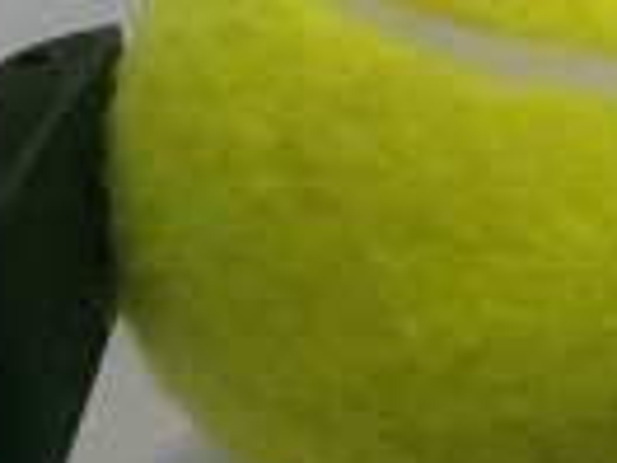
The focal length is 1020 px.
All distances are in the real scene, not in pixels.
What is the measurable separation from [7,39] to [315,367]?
13.1cm

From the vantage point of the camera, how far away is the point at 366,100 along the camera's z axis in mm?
78

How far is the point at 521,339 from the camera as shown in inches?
3.07

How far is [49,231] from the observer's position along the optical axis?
0.089 metres

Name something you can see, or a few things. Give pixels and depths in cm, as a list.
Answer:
- ball [483, 175]: 7.6 cm

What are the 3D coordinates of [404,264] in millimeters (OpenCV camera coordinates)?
(8, 2, 79)

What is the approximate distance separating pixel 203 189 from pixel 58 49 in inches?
1.17

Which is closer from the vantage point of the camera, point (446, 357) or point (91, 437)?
point (446, 357)

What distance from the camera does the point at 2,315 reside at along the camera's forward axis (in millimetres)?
80

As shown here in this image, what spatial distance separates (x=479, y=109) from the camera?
76mm

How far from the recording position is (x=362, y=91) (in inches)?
3.09

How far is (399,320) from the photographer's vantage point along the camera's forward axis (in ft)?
0.261

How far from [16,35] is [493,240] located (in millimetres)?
140

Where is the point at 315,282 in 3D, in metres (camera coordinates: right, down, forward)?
(0.001, 0.004, 0.082)

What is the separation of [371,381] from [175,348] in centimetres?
2.1

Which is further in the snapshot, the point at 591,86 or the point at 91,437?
the point at 91,437

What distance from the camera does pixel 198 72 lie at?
0.087m

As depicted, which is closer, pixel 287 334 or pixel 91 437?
pixel 287 334
